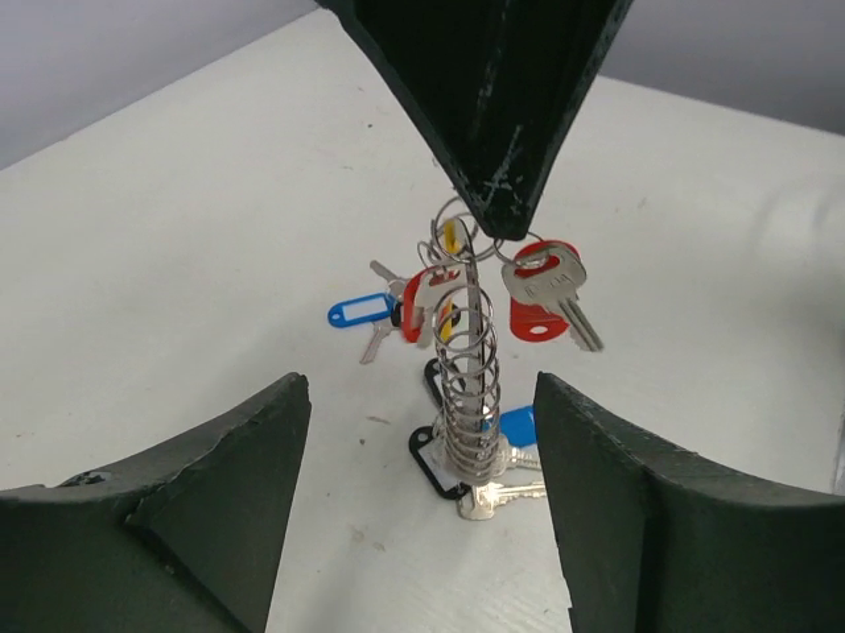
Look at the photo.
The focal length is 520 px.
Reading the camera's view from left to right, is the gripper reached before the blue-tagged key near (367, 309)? No
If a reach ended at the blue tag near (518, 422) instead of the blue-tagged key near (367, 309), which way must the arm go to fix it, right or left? Left
